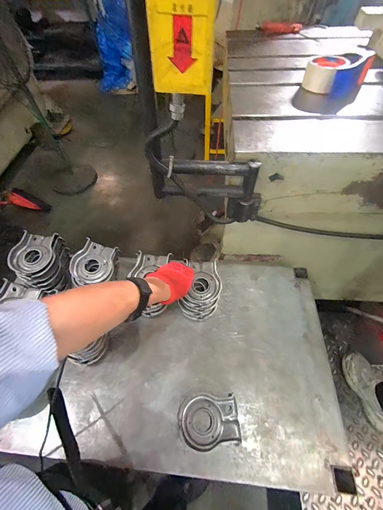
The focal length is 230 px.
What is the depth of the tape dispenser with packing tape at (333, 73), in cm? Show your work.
Edge pixels: (302, 80), (371, 66)
True span ≈ 17.2 cm
Span in pixels = sqrt((371 - 302)^2 + (80 - 66)^2) = 70 px
Distance = focal length * true span / span in pixels = 230 * 17.2 / 70 = 56.5 cm
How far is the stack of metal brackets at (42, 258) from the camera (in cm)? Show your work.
Edge pixels: (6, 262), (69, 262)
True span ≈ 17.2 cm
Span in pixels = 69 - 6 = 63 px
Distance = focal length * true span / span in pixels = 230 * 17.2 / 63 = 62.8 cm
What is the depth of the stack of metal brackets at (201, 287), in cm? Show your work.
Edge pixels: (207, 261), (194, 321)
True span ≈ 16.5 cm
Span in pixels = sqrt((207 - 194)^2 + (321 - 261)^2) = 61 px
Distance = focal length * true span / span in pixels = 230 * 16.5 / 61 = 62.2 cm
